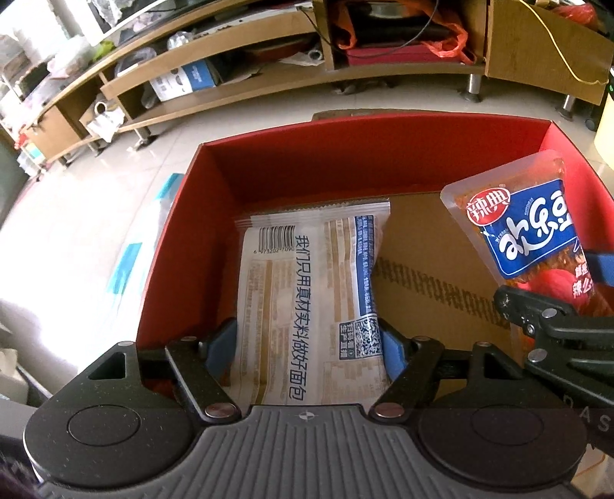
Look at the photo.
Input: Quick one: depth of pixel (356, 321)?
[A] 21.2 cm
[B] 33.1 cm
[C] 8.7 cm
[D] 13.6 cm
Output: D
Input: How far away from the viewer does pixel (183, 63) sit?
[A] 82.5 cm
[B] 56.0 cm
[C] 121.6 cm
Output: B
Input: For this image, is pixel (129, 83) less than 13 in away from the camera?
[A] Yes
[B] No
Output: B
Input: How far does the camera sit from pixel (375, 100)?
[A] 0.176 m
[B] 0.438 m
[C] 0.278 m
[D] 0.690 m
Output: D
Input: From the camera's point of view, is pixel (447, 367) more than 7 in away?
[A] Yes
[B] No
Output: B
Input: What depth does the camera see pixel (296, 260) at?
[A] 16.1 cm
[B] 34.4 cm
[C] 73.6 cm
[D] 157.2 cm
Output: A
